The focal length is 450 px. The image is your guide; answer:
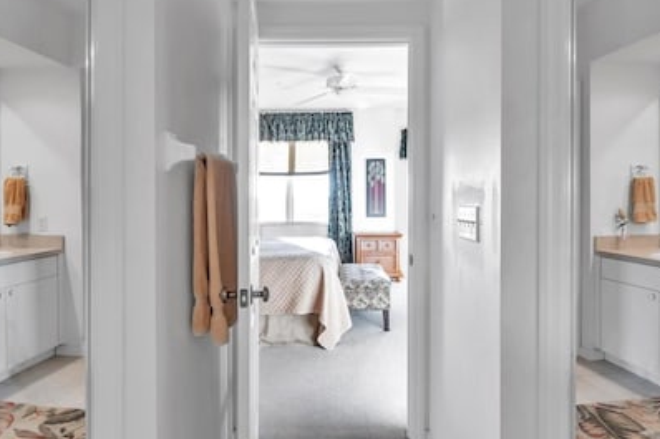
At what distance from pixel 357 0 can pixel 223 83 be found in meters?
0.83

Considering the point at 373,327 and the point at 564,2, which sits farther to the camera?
the point at 373,327

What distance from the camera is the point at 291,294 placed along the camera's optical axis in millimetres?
3965

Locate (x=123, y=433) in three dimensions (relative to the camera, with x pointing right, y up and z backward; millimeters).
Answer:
(-613, -631, -1364)

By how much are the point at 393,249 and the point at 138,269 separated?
18.4 ft

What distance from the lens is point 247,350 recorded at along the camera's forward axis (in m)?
1.57

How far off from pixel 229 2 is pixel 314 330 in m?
2.82

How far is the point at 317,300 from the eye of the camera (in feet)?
13.2

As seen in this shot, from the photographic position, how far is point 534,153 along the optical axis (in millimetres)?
1277

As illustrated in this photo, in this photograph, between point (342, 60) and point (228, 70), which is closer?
point (228, 70)

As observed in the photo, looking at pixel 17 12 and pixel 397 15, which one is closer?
pixel 17 12

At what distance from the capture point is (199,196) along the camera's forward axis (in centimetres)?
165

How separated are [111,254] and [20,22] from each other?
68 cm

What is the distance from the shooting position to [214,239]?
5.37 ft

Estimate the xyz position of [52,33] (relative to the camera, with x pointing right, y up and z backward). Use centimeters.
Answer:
(-78, 52, -123)

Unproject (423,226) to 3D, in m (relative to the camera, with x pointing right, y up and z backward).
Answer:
(0.50, -0.03, -2.44)

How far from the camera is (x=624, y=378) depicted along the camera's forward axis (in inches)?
50.7

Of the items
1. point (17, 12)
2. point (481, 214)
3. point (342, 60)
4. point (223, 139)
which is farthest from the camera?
point (342, 60)

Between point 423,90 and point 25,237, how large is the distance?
190 centimetres

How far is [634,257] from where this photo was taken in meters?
1.25

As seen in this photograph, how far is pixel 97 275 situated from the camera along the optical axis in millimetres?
1319

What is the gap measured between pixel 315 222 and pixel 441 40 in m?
4.95

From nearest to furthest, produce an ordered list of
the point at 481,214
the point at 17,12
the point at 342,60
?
1. the point at 17,12
2. the point at 481,214
3. the point at 342,60
